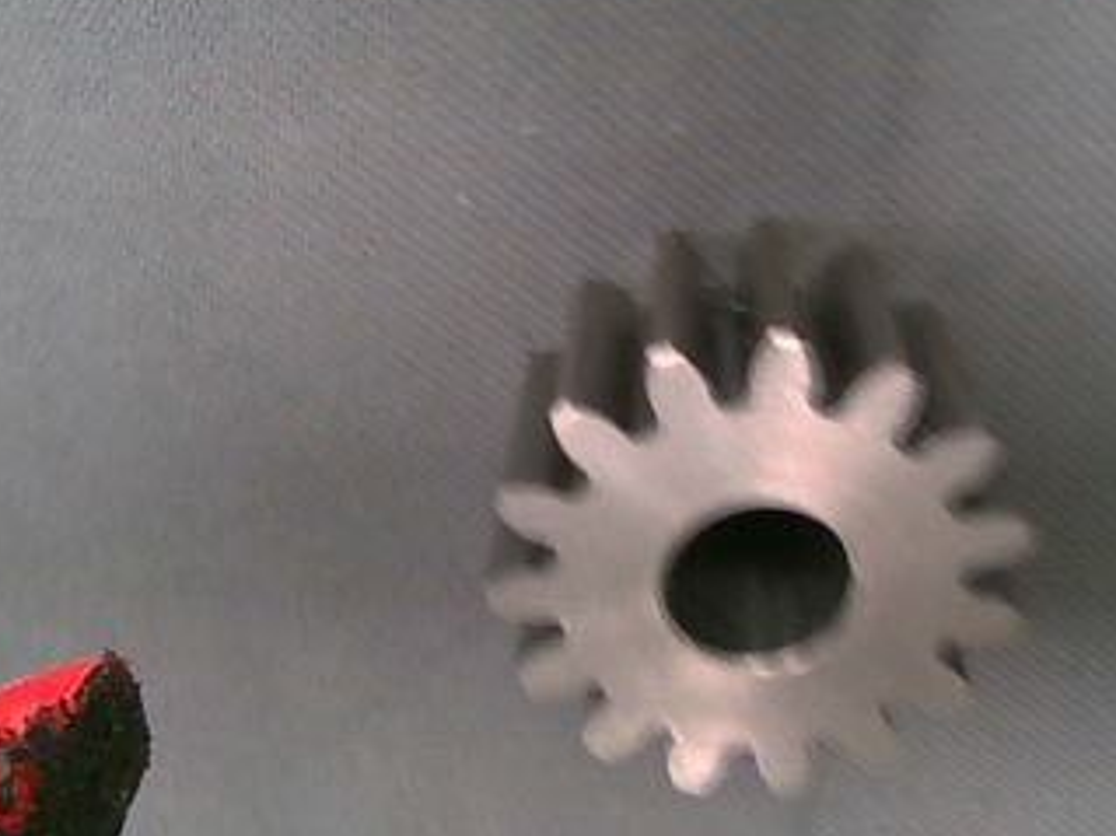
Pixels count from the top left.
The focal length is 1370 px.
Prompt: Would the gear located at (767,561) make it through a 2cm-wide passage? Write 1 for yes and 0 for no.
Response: 0

